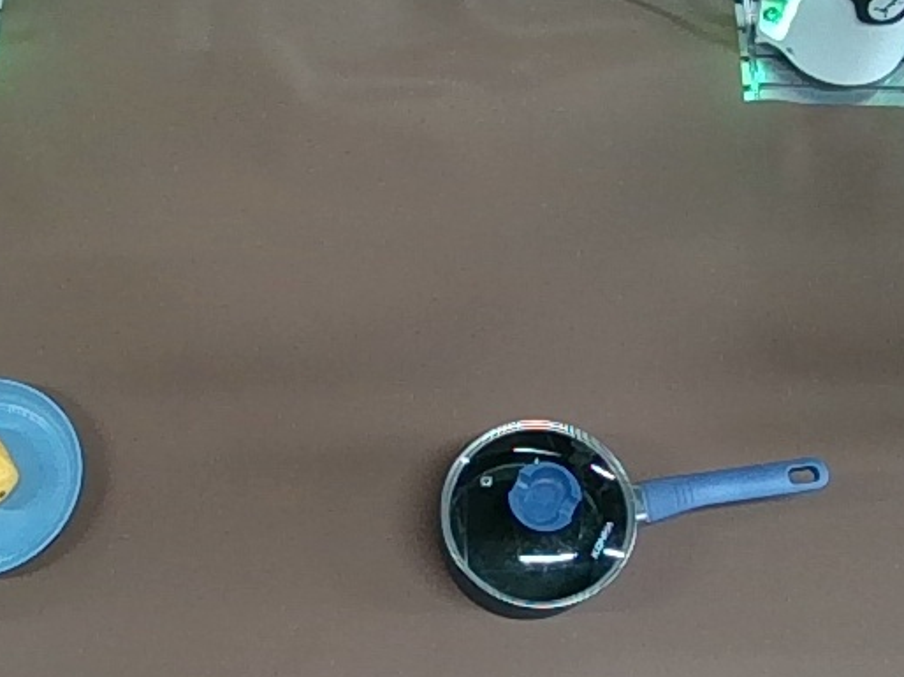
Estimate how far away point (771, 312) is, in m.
1.16
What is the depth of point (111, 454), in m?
1.11
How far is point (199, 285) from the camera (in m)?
1.17
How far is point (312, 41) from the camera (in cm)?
125.9
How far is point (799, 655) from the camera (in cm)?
104.8
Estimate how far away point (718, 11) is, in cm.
128.0
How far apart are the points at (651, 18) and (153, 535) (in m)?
0.79
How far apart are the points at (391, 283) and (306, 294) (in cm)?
8.7
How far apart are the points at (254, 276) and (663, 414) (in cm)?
43.5
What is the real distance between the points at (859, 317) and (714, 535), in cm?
28.6
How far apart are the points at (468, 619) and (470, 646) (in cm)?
2.5
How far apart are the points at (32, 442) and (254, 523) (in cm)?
23.2
